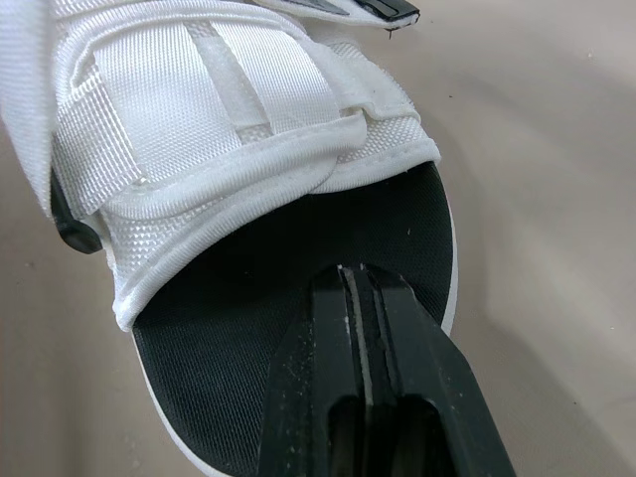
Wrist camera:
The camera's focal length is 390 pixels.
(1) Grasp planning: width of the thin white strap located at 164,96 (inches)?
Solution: 0.8
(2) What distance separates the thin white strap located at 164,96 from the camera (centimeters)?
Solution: 8.5
